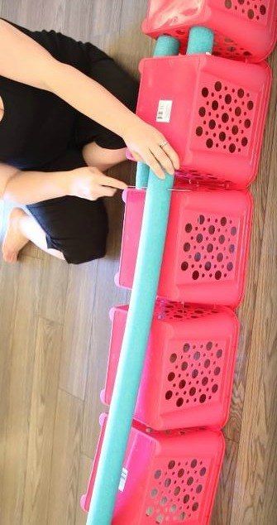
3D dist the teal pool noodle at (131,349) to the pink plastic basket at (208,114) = 0.7 meters
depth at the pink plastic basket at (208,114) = 2.3 meters
